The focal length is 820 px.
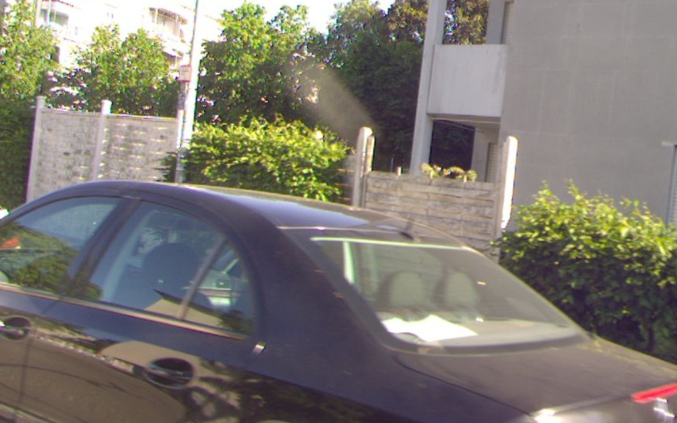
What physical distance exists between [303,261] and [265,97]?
4190cm

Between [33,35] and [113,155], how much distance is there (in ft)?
183

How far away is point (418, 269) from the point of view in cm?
293

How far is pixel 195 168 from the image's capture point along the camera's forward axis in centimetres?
1075

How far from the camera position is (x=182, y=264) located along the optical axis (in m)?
3.54

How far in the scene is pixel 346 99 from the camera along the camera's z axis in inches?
823

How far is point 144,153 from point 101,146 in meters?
1.05

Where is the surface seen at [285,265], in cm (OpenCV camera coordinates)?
(-16, 17, 276)

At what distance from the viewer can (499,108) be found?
13.5 metres

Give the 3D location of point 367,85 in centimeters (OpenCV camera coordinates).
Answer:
(78, -303, 2085)

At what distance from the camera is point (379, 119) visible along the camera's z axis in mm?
20747

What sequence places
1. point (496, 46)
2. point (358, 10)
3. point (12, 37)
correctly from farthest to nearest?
point (12, 37) > point (358, 10) > point (496, 46)

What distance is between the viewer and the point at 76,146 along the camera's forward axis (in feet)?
44.3

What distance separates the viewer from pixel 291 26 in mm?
45317

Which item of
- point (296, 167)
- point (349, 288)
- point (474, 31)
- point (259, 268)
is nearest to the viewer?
point (259, 268)

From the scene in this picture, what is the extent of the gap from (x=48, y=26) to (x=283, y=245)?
67.2 m

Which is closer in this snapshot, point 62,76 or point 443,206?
point 443,206

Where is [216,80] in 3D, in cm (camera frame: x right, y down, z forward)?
(-610, -656, 4483)

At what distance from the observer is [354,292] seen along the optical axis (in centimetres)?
441

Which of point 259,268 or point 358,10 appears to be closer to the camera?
point 259,268

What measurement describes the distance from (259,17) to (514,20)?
1472 inches

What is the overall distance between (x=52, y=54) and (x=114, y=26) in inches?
390

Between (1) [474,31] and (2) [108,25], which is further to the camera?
(2) [108,25]
